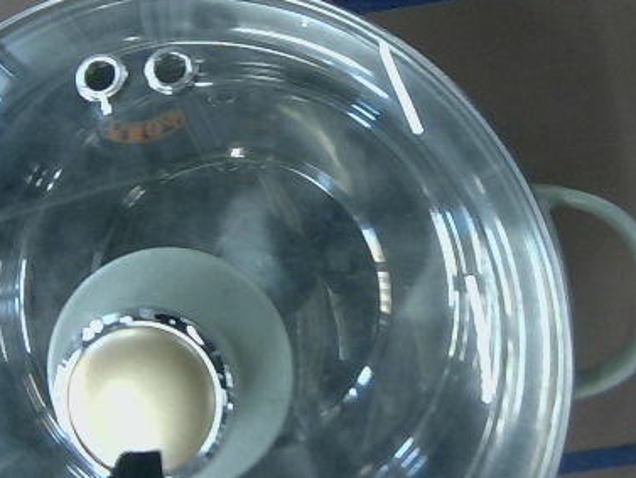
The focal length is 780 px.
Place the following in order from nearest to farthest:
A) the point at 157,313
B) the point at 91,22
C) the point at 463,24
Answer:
the point at 157,313, the point at 91,22, the point at 463,24

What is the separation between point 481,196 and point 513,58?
14.2 cm

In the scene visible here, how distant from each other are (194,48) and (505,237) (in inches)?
4.95

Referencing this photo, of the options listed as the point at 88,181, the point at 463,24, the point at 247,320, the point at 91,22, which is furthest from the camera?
the point at 463,24

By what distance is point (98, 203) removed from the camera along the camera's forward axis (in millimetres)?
320

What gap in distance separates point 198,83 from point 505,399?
159 mm

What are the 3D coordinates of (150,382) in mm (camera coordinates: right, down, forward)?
(-41, 35, 196)

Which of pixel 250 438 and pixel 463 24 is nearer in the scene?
pixel 250 438

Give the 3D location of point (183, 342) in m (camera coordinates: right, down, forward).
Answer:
(-0.033, 0.025, 0.196)

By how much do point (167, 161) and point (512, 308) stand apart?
0.150m

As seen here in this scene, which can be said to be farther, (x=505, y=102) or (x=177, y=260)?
(x=505, y=102)

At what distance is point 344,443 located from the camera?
1.085ft

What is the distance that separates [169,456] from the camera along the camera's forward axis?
0.197m

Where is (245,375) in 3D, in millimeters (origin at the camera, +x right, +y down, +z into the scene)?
(-20, 37, 216)

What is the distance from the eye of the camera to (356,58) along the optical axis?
25.3 cm

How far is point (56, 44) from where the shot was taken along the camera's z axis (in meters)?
0.265

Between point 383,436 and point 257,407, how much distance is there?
0.116 m

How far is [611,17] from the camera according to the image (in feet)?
1.192

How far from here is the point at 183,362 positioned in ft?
0.642

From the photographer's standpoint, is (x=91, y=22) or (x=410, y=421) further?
(x=410, y=421)

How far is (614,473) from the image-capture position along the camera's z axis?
0.387 meters

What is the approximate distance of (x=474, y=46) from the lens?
0.369 meters

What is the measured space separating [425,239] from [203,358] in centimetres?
13.7
